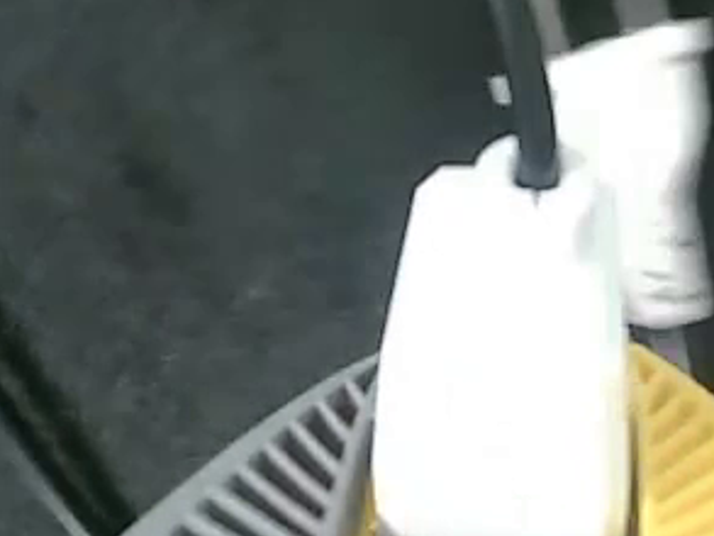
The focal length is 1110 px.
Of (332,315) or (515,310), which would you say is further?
(332,315)

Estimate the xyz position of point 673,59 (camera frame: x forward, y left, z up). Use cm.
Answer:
(13.5, -4.0, 2.6)

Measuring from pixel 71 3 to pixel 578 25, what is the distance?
0.229 feet

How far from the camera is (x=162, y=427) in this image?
6.65 inches

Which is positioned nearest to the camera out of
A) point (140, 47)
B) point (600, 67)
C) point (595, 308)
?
point (595, 308)

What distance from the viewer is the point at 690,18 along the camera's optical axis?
0.141 meters

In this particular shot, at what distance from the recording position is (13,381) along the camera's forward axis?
0.565ft

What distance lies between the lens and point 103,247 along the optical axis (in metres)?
0.165

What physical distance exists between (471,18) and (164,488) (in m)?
0.082

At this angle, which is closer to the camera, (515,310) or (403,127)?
(515,310)

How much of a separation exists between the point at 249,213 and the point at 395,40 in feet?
0.105

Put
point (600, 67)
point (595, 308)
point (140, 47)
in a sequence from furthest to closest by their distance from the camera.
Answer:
point (140, 47), point (600, 67), point (595, 308)

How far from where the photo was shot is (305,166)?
156 mm

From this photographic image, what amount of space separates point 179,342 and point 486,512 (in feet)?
0.239

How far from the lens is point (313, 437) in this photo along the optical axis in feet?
0.372

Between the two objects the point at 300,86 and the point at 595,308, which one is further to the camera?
the point at 300,86

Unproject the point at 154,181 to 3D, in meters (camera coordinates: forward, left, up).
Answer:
(0.161, 0.028, 0.012)

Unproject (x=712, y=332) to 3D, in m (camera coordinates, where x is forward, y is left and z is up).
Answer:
(0.149, -0.049, -0.009)

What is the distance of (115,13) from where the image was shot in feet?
0.515

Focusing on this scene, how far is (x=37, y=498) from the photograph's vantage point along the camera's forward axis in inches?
6.92

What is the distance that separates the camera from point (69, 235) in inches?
6.51

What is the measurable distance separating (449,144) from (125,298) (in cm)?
5.2
